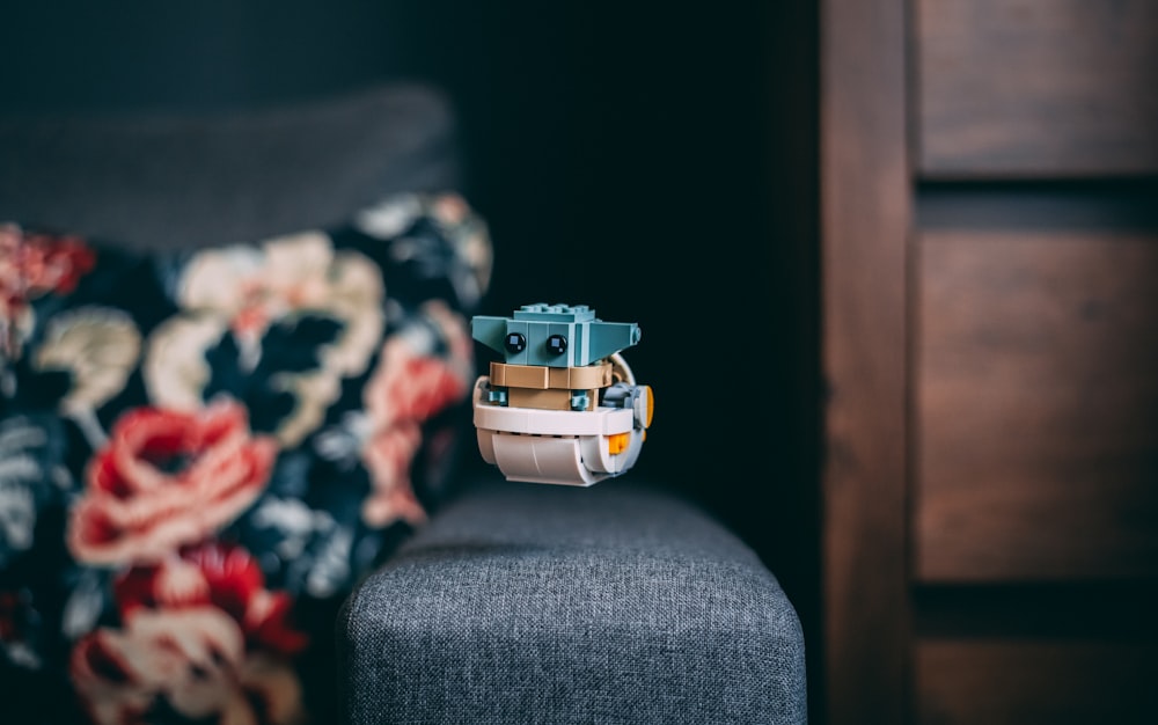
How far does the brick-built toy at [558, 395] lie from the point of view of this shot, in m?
about 0.472 meters
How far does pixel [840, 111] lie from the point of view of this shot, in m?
about 0.575 meters
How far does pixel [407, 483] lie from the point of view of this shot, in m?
about 0.646 meters
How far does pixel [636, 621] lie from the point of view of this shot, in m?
about 0.483 meters
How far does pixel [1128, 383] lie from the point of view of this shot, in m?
about 0.575 meters
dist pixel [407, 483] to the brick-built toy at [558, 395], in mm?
about 199 millimeters
